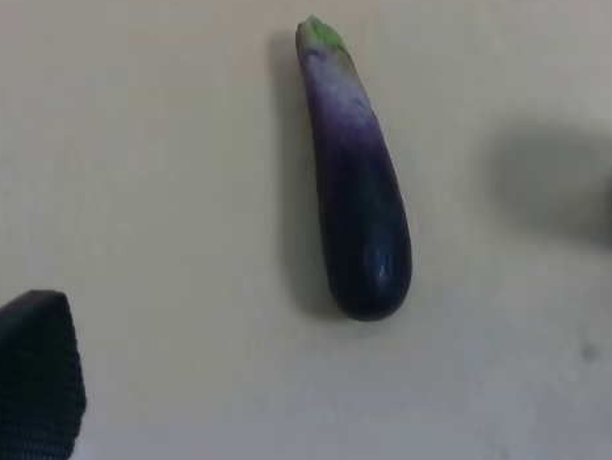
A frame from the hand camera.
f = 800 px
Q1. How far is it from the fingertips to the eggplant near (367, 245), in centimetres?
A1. 25.0 centimetres

